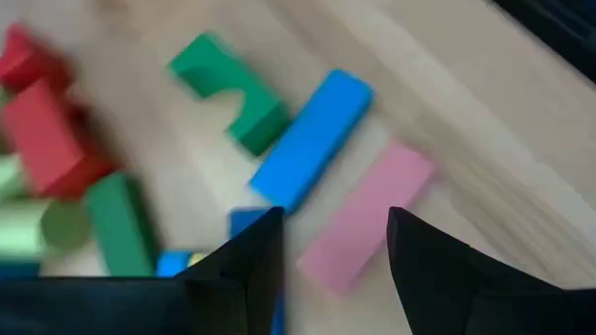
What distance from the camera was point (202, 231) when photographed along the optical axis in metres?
0.166

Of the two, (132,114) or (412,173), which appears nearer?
(412,173)

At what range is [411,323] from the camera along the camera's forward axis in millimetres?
85

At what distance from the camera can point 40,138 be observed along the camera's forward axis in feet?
0.528

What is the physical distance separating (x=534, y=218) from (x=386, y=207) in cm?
6.7

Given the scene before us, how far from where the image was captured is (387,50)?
175mm

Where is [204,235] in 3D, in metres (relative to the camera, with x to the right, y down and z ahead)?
(-0.050, 0.036, 0.165)

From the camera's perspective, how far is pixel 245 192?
0.167m

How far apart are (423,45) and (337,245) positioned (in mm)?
119

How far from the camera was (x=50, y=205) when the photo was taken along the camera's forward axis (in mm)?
157

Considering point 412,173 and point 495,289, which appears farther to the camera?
point 412,173

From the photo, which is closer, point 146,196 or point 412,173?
point 412,173

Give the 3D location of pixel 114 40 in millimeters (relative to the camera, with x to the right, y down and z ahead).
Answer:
(-124, -86, 209)

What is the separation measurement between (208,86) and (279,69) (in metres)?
0.042

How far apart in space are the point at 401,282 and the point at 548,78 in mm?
142

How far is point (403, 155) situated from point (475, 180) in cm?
3.6

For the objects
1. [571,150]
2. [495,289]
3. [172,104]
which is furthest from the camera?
[172,104]

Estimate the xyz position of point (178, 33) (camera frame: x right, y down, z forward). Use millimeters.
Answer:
(-78, -87, 201)

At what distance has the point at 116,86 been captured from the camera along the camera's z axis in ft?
0.653

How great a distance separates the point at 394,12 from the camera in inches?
7.10

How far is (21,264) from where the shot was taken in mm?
168

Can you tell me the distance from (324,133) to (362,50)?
0.060m

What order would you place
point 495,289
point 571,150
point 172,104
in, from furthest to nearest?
1. point 172,104
2. point 571,150
3. point 495,289
